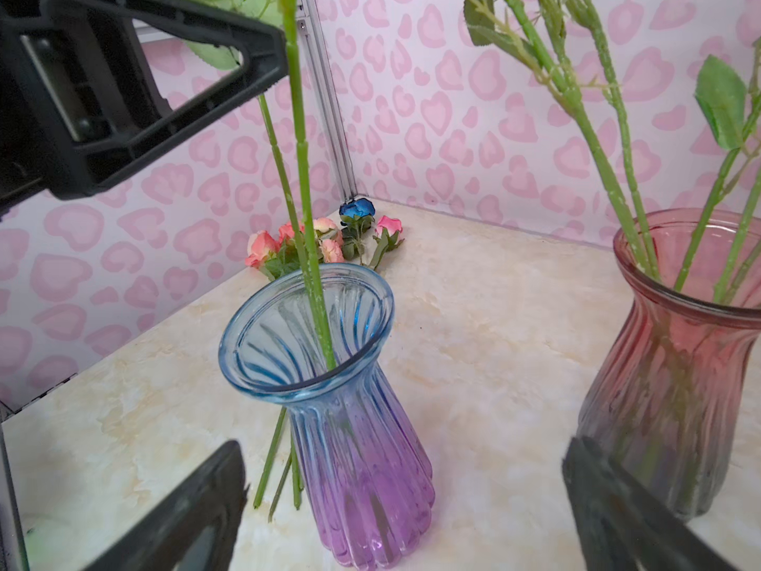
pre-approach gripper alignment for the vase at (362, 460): left by 1.1 in / down by 4.8 in
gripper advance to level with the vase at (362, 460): 3.4 in
